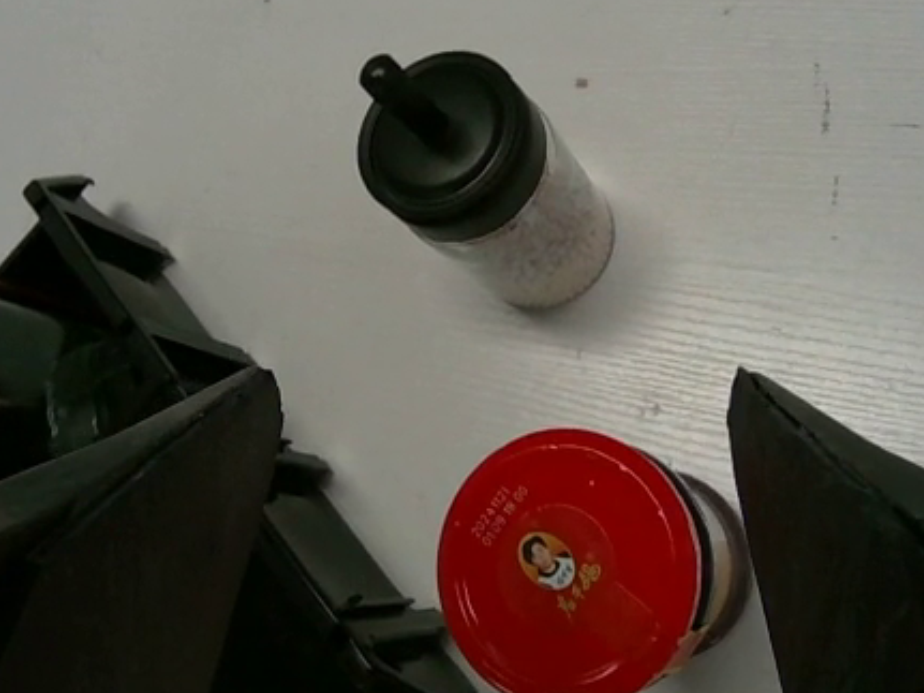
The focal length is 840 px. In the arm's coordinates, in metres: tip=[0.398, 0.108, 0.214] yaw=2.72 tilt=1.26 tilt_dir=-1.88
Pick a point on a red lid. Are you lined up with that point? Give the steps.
Red lid: pixel (569, 550)
Spot straight below the gripper: (599, 447)
Offset right in the image ≈ -0.008 m
Offset up in the image ≈ -0.023 m
Image right, in the arm's axes = (cos(yaw), sin(yaw)) = (cos(2.72), sin(2.72)) = (-0.912, 0.409)
Image up, in the arm's axes = (-sin(yaw), cos(yaw)) = (-0.409, -0.912)
Move = offset right × image right + offset up × image up = -0.008 × (-0.912, 0.409) + (-0.023) × (-0.409, -0.912) = (0.017, 0.018) m
Goal = tip + move = (0.398, 0.108) + (0.017, 0.018) = (0.415, 0.126) m
Distance to move = √(0.017² + 0.018²) = 0.025 m
Lined up (within 0.02 m)? 0.025 ≥ 0.02, so no
